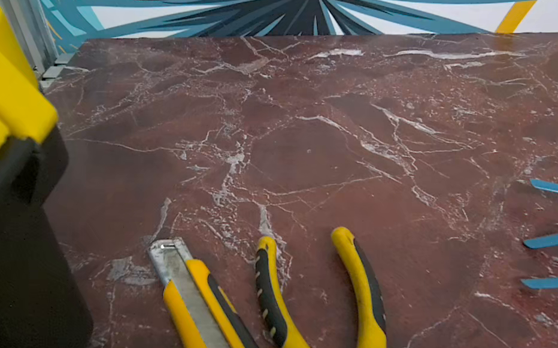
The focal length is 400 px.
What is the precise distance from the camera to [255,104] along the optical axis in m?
0.350

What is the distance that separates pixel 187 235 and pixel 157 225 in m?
0.022

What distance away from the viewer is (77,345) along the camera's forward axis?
180 millimetres

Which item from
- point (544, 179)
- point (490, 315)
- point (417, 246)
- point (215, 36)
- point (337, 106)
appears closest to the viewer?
point (490, 315)

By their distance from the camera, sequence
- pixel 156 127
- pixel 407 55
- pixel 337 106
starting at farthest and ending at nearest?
pixel 407 55
pixel 337 106
pixel 156 127

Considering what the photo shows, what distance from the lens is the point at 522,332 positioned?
0.704 ft

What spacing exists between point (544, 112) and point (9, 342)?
38.4 cm

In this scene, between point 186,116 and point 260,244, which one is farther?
point 186,116

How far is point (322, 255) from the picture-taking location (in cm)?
24.1

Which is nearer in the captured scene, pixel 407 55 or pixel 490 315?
pixel 490 315

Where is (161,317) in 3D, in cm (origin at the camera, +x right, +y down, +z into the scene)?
(-6.3, 7.1, 21.0)

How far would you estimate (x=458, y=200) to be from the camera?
0.901 feet

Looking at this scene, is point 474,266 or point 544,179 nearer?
point 474,266

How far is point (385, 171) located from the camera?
29.2cm

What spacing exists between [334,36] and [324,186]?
219mm

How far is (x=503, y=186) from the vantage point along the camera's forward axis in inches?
11.21

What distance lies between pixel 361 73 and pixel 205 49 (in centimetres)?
16.3

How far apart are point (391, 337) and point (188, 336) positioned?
0.100m

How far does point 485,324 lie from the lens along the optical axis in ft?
0.709

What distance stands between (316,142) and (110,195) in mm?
156

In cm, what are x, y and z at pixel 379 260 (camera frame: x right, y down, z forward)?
(5.6, 4.6, 24.1)

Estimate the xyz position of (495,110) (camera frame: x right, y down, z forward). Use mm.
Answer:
(173, -49, 346)

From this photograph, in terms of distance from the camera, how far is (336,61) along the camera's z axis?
0.401 metres
